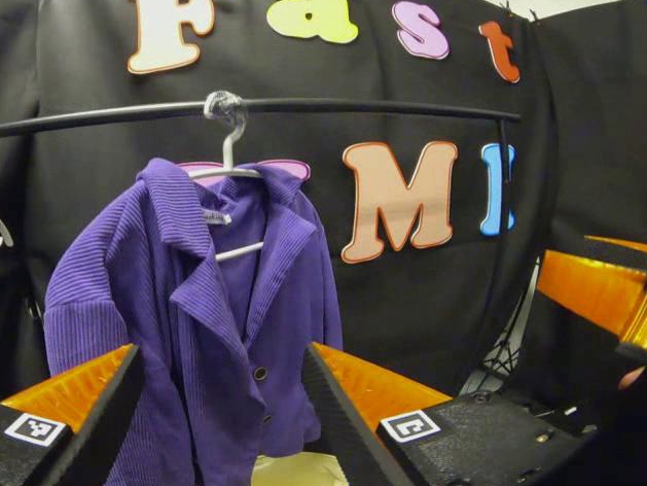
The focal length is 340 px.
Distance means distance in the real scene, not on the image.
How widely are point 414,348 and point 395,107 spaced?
700 mm

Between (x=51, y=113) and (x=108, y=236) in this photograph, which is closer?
(x=108, y=236)

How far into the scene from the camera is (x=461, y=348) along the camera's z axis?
2.937 ft

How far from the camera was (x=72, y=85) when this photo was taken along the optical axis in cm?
47.8

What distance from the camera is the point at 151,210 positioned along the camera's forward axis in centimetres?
21.9

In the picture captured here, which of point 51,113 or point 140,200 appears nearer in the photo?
point 140,200

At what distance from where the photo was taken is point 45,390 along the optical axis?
0.240 feet

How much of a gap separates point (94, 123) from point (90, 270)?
185mm

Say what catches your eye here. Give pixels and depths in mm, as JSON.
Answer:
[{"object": "black rail", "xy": [140, 114], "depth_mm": 258}, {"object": "purple jacket", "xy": [195, 338], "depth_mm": 253}]

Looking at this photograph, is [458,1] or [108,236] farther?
[458,1]

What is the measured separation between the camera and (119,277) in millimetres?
204

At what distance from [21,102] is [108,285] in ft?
2.040

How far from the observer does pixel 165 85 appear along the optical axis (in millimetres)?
552

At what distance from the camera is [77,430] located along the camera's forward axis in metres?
0.060

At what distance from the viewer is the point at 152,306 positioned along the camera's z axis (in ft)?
0.741

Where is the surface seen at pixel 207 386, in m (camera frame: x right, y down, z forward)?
(-0.097, 0.159, 0.273)

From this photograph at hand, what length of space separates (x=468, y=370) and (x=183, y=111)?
0.939 meters

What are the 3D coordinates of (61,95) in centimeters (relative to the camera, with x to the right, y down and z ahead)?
(-54.9, -35.9, 47.2)
